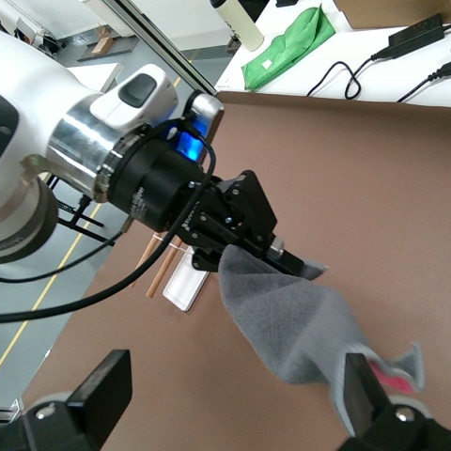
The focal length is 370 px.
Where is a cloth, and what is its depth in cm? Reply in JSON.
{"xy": [312, 28], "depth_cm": 95.9}
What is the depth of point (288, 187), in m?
0.812
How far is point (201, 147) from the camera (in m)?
0.365
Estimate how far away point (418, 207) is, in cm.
61.6
